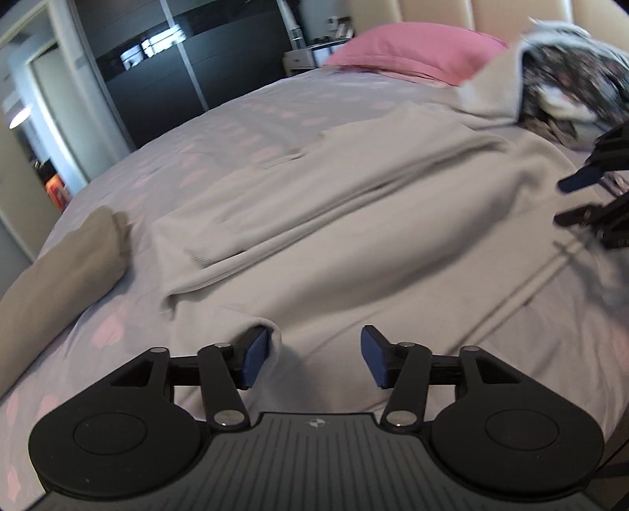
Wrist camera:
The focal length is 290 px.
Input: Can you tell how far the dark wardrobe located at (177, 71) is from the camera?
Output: Its depth is about 1816 mm.
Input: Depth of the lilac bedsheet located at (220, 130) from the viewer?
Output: 888 mm.
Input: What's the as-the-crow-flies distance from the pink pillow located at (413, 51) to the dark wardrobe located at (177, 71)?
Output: ~1956 mm
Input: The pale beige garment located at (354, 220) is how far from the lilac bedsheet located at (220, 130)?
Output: They're about 768 mm apart.
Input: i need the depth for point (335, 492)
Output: I'd say 40 mm.
